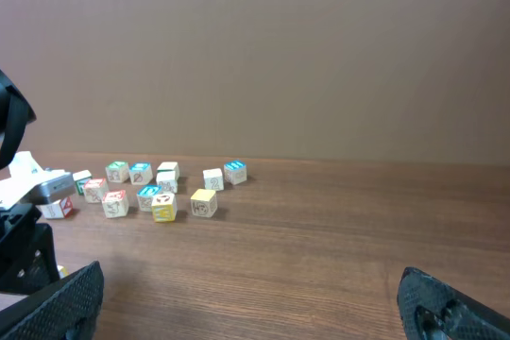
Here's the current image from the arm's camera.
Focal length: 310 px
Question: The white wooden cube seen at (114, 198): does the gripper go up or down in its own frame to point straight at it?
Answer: down

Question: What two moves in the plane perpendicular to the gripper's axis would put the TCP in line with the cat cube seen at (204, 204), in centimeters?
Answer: left 7.0 centimeters; down 16.1 centimeters

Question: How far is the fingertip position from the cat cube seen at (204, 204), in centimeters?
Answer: ~36.0 centimeters

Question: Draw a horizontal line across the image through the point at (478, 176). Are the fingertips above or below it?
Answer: below

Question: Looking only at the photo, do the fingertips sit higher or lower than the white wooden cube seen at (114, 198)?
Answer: lower

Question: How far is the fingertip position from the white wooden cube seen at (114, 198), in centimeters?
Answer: ~42.0 centimeters

